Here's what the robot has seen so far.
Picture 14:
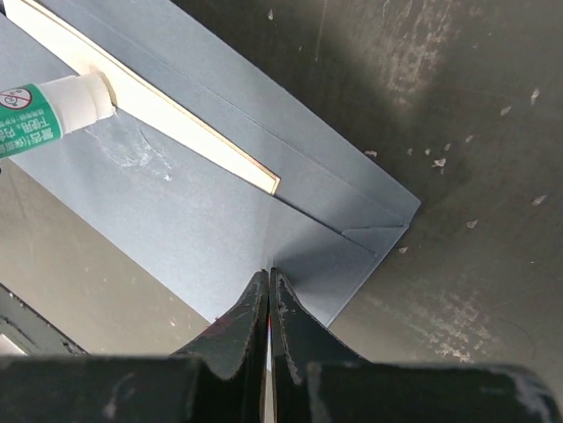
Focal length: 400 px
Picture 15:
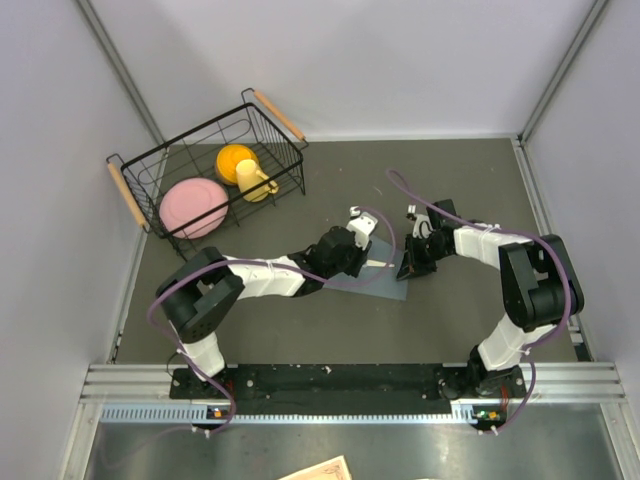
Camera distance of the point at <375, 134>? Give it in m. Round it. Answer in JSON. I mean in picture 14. {"value_m": 0.10}
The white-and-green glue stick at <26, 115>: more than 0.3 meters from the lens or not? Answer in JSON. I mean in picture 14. {"value": false}
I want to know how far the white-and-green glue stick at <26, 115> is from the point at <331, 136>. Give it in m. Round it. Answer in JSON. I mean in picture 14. {"value_m": 0.10}
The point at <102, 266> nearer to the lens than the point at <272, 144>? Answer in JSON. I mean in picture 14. {"value": false}
